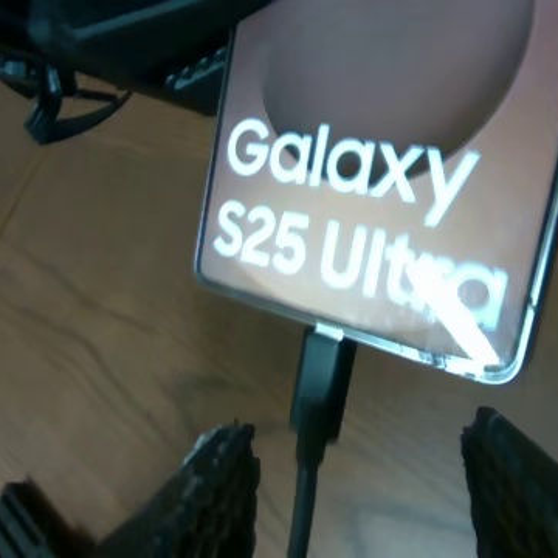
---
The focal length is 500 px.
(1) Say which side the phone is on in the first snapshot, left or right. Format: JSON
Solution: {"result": "right"}
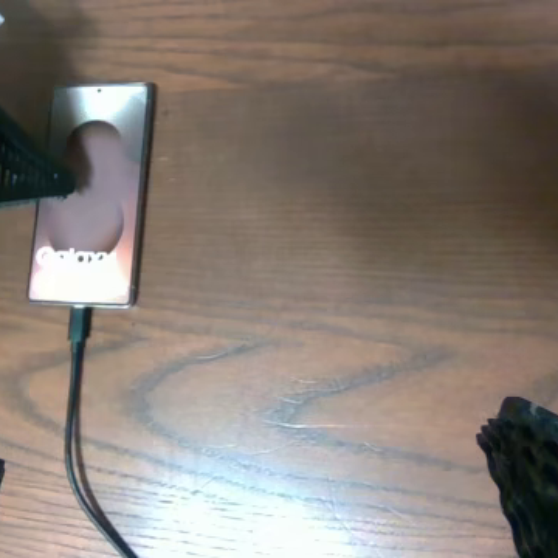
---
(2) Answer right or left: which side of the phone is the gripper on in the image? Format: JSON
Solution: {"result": "right"}
